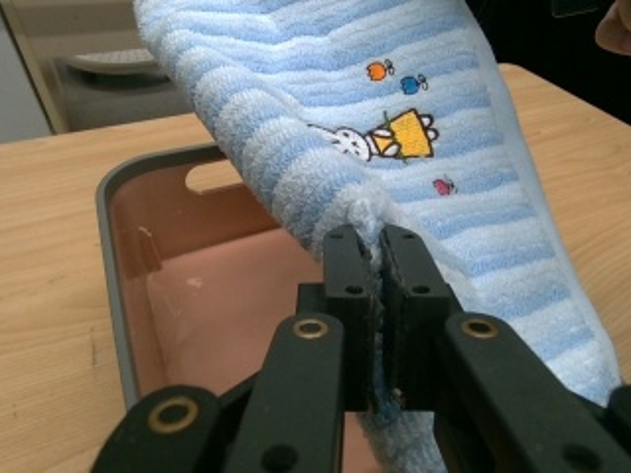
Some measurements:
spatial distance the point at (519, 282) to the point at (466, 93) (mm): 83
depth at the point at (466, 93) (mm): 180
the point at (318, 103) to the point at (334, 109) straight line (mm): 7
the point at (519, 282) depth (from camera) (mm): 149
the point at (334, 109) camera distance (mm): 183
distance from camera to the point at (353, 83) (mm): 187
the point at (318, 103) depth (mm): 183
